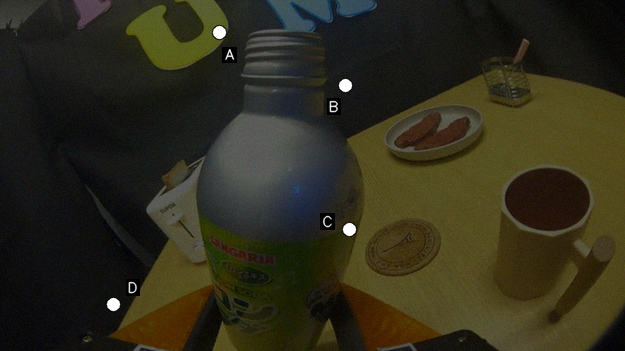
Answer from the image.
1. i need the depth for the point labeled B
about 72.3 centimetres
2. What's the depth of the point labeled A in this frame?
about 63.1 centimetres
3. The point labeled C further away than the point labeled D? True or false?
false
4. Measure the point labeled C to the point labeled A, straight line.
about 78.2 centimetres
